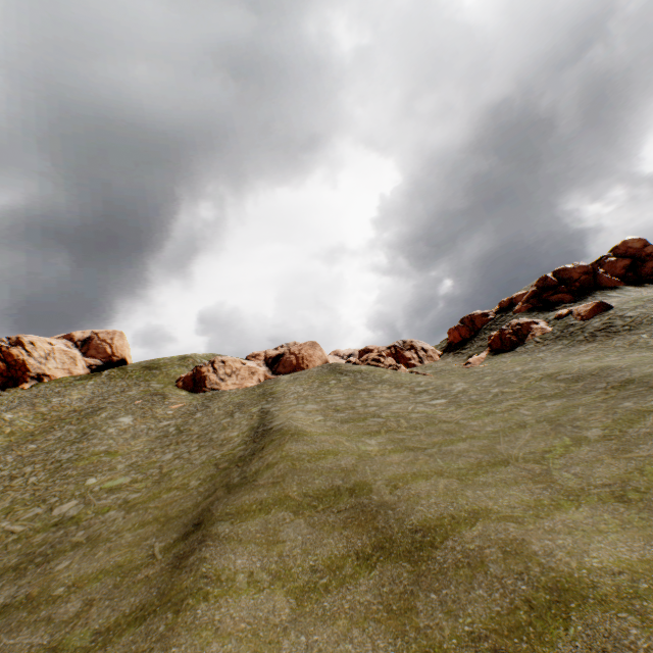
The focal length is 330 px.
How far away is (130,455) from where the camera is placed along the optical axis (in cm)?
2631

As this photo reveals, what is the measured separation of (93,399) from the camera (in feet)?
160

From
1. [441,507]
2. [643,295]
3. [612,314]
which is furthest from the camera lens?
[643,295]

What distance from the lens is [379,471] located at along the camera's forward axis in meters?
13.4

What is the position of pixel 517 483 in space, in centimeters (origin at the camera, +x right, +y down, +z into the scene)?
(645, 528, 1100)

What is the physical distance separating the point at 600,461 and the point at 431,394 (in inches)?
635

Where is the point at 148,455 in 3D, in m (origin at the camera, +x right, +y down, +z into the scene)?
(-13.96, 10.12, 25.59)

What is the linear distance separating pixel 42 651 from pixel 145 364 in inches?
2672

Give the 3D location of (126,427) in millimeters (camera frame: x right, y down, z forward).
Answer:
(-20782, 10418, 33844)

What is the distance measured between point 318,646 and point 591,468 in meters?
9.98

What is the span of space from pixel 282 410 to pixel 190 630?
20.2 metres

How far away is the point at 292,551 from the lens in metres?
9.90

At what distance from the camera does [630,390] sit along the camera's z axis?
51.9ft

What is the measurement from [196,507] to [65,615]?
5.28 m

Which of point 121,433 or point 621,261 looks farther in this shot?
point 621,261

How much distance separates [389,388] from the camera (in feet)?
102

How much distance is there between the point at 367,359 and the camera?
44750mm

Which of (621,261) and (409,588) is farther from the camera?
(621,261)

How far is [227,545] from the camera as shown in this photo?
10445 millimetres

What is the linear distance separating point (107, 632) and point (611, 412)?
1951 cm

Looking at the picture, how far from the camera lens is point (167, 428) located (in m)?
33.0

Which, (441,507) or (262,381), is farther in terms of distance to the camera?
(262,381)

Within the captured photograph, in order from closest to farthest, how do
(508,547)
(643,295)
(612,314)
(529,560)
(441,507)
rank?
(529,560), (508,547), (441,507), (612,314), (643,295)
